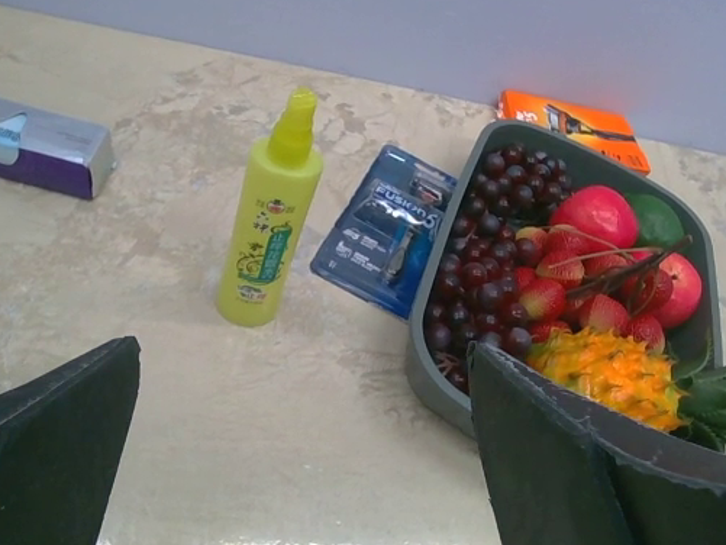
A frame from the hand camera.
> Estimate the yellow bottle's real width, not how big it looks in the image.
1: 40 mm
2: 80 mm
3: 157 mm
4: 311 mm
1: 40 mm
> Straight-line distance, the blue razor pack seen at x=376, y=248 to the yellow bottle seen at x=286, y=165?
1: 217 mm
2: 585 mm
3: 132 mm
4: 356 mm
1: 217 mm
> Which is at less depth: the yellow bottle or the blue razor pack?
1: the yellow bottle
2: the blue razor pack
1: the yellow bottle
